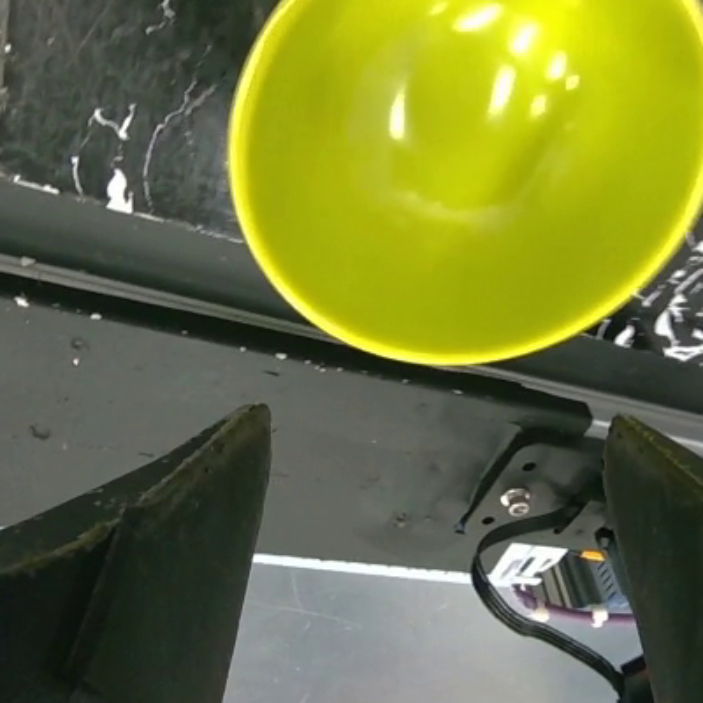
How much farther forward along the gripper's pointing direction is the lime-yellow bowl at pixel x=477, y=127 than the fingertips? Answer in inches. 3.7 inches
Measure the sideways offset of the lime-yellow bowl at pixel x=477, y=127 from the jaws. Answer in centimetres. Right: 1.3 centimetres
